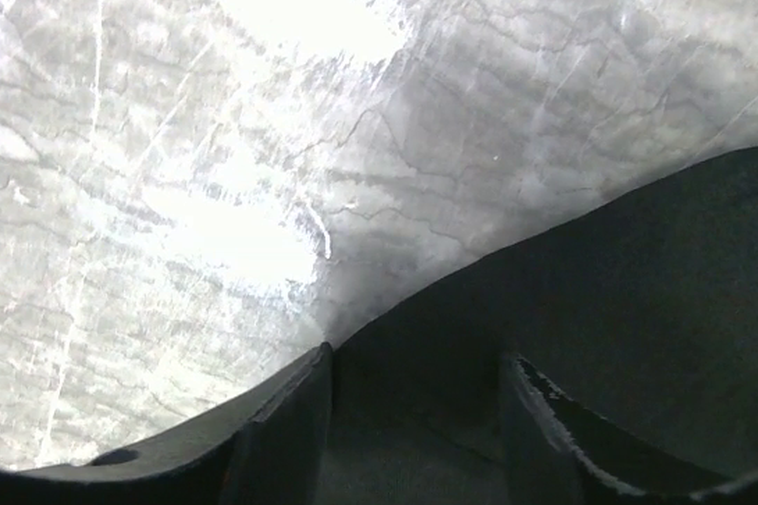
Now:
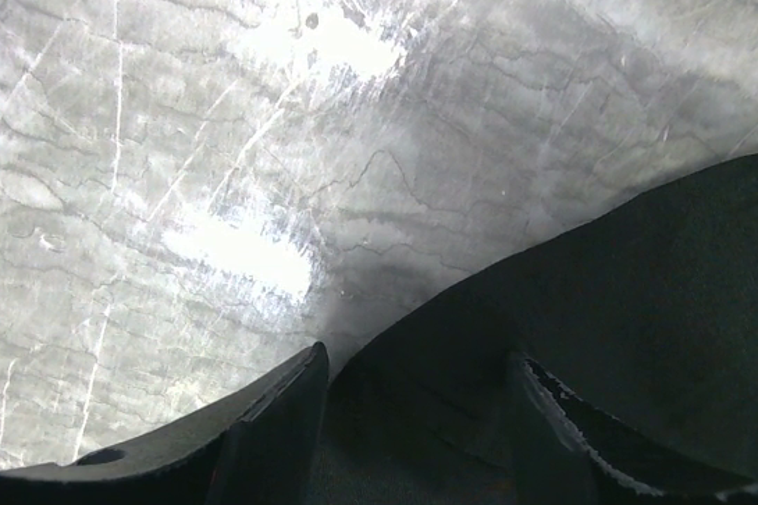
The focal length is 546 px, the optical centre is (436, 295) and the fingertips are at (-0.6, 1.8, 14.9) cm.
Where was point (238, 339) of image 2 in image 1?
[220, 303]
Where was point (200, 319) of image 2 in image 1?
[181, 280]
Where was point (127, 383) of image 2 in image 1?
[104, 345]
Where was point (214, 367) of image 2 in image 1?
[195, 331]
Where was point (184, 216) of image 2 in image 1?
[165, 172]
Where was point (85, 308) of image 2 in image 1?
[62, 266]
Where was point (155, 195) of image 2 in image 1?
[135, 149]
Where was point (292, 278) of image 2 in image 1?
[277, 242]
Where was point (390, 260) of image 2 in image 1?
[377, 225]
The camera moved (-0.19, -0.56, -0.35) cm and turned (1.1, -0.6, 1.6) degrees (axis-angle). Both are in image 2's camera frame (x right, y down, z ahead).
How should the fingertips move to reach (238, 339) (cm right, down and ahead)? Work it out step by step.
Match in image 1: (220, 303)
Lens distortion: small
Corrected for the turn = (220, 303) rotated by (-1.1, 0.6, -1.6) degrees = (227, 319)
Disparity in y = 319 − 339 = -20 px
Pixels from centre = 319 − 295 = 24 px
Depth = (focal length × move down − pixels from centre × move ahead) / disparity = (546 × (-0.56) − 24 × (-0.35)) / (-20) = (-305.76 − (-8.4)) / (-20) = -297.36 / (-20) = 14.9 cm
Right of the camera = (x − centre x) × depth / focal length = (238 − 436) × 14.9 / 546 = -5.4 cm
Down from the camera = (y − centre y) × depth / focal length = (339 − 295) × 14.9 / 546 = 1.2 cm
Offset = (right, down, depth) − fingertips = (-5.4, 1.2, 14.9) − (-0.6, 1.8, 14.9) = (-4.8, -0.6, 0.0) cm
Between the fingers? maybe
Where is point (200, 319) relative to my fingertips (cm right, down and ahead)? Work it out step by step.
Match in image 1: (181, 280)
Lens distortion: small
Corrected for the turn = (181, 280) rotated by (-1.1, 0.6, -1.6) degrees = (188, 298)
Disparity in y = 298 − 319 = -21 px
Pixels from centre = 298 − 295 = 3 px
Depth = (focal length × move down − pixels from centre × move ahead) / disparity = (546 × (-0.56) − 3 × (-0.35)) / (-21) = (-305.76 − (-1.05)) / (-21) = -304.71 / (-21) = 14.5 cm
Right of the camera = (x − centre x) × depth / focal length = (200 − 436) × 14.5 / 546 = -6.3 cm
Down from the camera = (y − centre y) × depth / focal length = (319 − 295) × 14.5 / 546 = 0.6 cm
Offset = (right, down, depth) − fingertips = (-6.3, 0.6, 14.5) − (-0.6, 1.8, 14.9) = (-5.7, -1.2, -0.4) cm
Between the fingers? no
